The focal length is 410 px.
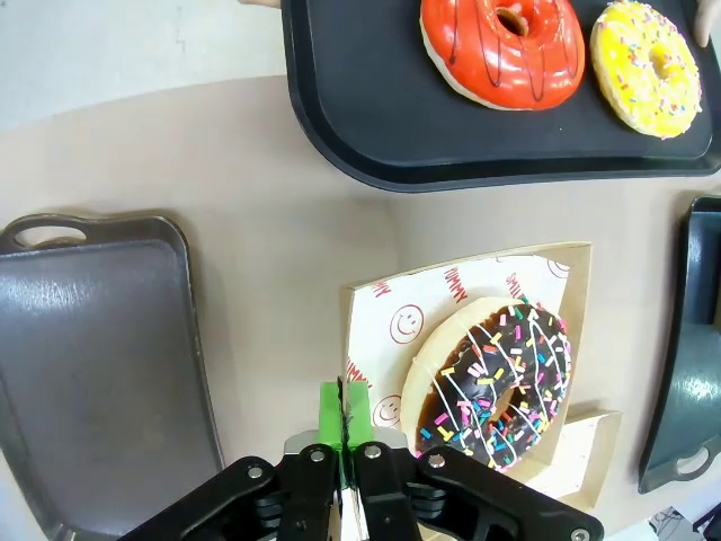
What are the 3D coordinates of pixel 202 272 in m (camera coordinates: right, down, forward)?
(-0.124, -0.005, 0.321)

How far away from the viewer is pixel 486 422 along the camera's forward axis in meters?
0.165

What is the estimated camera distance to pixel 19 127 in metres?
0.276

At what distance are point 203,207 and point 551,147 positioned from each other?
25.7 centimetres

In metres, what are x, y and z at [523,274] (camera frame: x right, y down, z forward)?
(0.079, -0.002, 0.178)

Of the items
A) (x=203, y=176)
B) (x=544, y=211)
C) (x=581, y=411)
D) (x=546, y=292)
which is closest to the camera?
(x=546, y=292)

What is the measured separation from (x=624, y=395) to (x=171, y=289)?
492mm

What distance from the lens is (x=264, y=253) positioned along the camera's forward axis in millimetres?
324

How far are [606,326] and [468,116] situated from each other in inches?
12.10

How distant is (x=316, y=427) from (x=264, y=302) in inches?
4.93

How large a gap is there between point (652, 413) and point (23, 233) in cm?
72.8

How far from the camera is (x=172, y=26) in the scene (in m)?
0.280

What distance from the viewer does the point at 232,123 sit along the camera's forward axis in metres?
0.302

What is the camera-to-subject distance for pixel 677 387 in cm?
38.9

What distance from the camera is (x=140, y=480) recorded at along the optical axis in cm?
34.6

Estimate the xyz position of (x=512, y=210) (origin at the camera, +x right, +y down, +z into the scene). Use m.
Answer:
(0.140, -0.061, 0.339)

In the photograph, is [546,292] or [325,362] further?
[325,362]

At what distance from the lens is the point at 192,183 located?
30.7 centimetres

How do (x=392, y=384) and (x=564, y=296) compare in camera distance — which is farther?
(x=564, y=296)

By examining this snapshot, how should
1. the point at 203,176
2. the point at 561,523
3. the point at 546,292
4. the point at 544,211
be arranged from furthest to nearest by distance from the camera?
the point at 544,211
the point at 203,176
the point at 546,292
the point at 561,523

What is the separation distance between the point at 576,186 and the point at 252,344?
32.9 cm

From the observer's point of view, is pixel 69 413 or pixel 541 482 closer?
pixel 69 413

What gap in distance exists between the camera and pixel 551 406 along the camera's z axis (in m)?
0.177
